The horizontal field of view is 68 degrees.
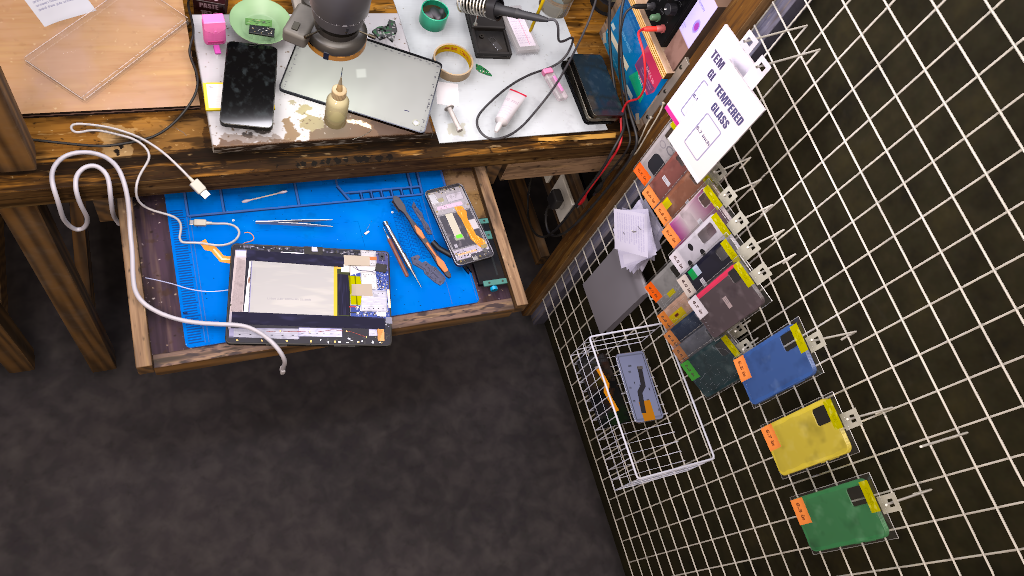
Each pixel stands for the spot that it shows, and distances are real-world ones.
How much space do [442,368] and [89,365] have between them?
31.75 inches

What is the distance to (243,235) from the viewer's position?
1197 millimetres

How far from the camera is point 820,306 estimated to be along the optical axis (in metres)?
1.153

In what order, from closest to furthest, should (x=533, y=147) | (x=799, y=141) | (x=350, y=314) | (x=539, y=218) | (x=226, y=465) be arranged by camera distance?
(x=799, y=141)
(x=350, y=314)
(x=533, y=147)
(x=226, y=465)
(x=539, y=218)

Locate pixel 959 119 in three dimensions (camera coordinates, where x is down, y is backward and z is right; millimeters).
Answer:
(-200, -906, 532)

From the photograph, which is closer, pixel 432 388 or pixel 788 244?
pixel 788 244

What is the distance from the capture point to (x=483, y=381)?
198.8 centimetres

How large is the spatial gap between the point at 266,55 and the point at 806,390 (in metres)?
1.018

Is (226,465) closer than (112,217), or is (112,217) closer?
(112,217)

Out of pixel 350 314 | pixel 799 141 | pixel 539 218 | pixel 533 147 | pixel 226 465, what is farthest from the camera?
pixel 539 218

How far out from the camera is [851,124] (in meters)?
1.053

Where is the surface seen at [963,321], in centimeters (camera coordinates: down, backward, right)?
(4.1, -93.8, 55.5)

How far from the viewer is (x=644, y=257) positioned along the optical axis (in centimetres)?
141.6

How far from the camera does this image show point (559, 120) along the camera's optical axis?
139.7cm

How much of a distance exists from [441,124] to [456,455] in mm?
898

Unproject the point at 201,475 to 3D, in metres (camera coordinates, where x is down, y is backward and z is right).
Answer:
(0.418, -1.699, -0.692)

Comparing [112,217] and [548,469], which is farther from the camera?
[548,469]

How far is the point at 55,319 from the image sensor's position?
5.746 ft

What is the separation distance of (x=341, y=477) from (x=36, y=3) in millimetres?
1121

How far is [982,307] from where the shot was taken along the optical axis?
0.913m

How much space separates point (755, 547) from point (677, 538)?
0.875ft

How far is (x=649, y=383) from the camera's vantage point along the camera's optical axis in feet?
5.005

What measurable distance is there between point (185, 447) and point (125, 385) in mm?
200
